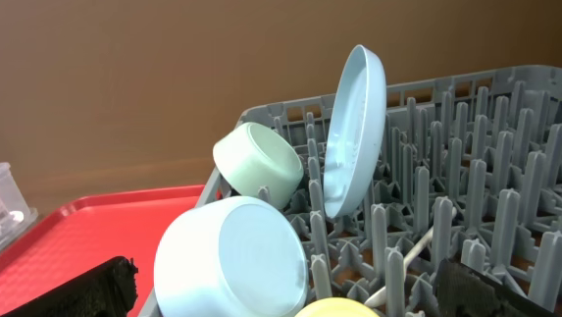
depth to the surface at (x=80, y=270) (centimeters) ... 40.5
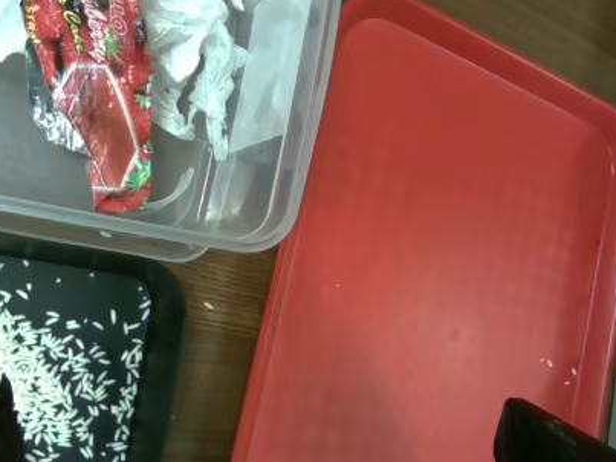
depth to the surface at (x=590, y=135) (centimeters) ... 42.6
